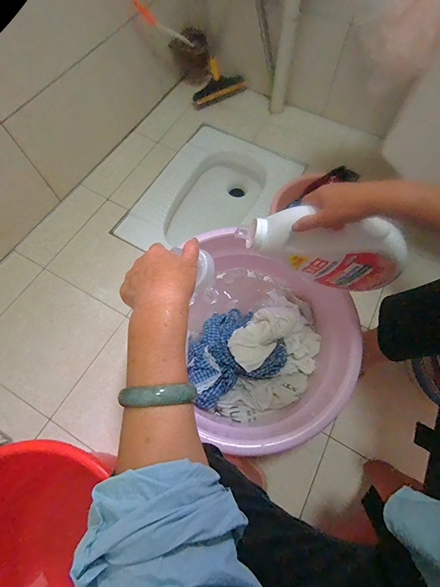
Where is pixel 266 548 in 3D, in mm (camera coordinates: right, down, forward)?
(47, 254, 316)

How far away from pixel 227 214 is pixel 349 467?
874mm

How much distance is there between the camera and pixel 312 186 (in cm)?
82.2

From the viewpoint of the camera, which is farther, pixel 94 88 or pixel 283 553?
pixel 94 88

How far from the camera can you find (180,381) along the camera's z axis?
0.836 ft

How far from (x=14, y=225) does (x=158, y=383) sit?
83.3cm

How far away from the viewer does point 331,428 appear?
28.35 inches

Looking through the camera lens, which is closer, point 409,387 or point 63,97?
point 409,387

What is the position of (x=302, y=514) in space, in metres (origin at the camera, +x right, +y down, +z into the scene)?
(0.166, 0.445, 0.632)

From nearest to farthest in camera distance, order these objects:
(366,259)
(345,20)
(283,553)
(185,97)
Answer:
(283,553)
(366,259)
(345,20)
(185,97)

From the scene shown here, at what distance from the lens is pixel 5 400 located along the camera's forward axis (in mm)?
727

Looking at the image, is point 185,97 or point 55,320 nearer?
point 55,320

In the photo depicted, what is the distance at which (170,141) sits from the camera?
40.58 inches

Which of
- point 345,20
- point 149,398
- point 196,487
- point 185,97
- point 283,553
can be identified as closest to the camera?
point 196,487

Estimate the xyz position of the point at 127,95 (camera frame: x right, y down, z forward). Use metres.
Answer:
(-0.302, -0.648, 0.944)

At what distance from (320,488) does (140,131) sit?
114.5 centimetres

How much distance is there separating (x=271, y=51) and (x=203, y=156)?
37.8cm

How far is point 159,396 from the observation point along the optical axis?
0.242 metres

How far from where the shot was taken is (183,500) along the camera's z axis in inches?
8.36

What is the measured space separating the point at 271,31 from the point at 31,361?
45.25 inches

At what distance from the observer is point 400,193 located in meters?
0.352

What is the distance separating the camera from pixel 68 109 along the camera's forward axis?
85.2 centimetres

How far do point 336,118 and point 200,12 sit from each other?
1.775 feet
